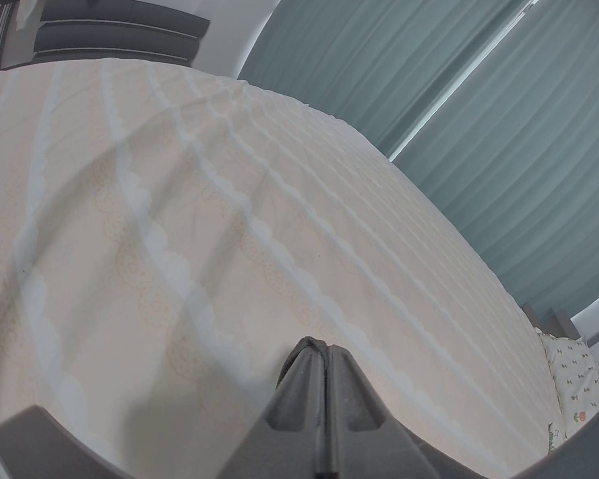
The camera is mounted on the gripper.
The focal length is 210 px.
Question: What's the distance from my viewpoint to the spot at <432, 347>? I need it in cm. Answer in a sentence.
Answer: Along the camera's viewing axis, the spot at <432, 347> is 18 centimetres out.

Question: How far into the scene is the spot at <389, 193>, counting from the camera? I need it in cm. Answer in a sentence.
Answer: From the lens, the spot at <389, 193> is about 47 centimetres away.

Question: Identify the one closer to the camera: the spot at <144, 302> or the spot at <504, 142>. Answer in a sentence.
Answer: Comparing the spot at <144, 302> and the spot at <504, 142>, the smaller distance from the camera belongs to the spot at <144, 302>.

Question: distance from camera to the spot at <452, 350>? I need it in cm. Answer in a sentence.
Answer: Looking through the camera, the spot at <452, 350> is about 19 centimetres away.

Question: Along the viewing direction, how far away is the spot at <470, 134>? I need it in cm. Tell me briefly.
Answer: The spot at <470, 134> is at a depth of 87 centimetres.

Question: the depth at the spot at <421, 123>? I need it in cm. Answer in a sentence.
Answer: In camera coordinates, the spot at <421, 123> has a depth of 102 centimetres.

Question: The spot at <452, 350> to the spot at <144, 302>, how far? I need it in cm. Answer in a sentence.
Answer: In the real scene, the spot at <452, 350> and the spot at <144, 302> are separated by 30 centimetres, point to point.

